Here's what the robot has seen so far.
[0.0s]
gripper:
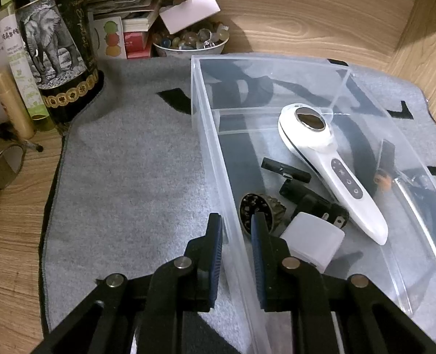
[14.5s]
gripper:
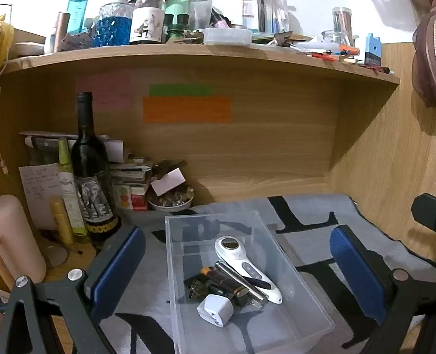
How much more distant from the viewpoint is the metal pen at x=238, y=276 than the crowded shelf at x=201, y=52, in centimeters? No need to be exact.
Estimated 5cm.
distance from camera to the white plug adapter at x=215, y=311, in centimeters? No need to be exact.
24cm or so.
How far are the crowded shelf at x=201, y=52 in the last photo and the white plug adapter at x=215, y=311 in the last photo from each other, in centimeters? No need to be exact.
I get 33cm.
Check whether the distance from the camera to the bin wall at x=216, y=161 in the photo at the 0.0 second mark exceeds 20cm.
No.
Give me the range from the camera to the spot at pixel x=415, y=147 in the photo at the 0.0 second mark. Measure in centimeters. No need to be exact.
It's 23cm away.
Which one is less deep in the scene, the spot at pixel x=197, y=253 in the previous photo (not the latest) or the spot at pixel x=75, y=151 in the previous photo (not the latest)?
the spot at pixel x=197, y=253 in the previous photo (not the latest)
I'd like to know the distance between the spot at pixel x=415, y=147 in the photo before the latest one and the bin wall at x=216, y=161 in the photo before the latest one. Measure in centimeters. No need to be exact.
roughly 32cm
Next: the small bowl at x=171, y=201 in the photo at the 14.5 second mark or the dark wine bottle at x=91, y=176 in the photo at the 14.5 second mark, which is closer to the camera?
the dark wine bottle
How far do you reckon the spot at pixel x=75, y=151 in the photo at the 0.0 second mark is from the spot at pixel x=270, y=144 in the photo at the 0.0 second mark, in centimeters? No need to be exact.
19cm
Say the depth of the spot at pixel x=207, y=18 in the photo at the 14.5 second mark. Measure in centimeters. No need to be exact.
I'd estimate 34cm.
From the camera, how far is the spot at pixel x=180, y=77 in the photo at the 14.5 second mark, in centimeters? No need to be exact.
That's 47cm.
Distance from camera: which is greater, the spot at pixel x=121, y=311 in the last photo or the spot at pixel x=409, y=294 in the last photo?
The spot at pixel x=121, y=311 in the last photo is further away.
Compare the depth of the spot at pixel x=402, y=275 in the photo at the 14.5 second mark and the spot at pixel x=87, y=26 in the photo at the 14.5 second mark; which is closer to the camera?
It's the spot at pixel x=402, y=275 in the photo at the 14.5 second mark.
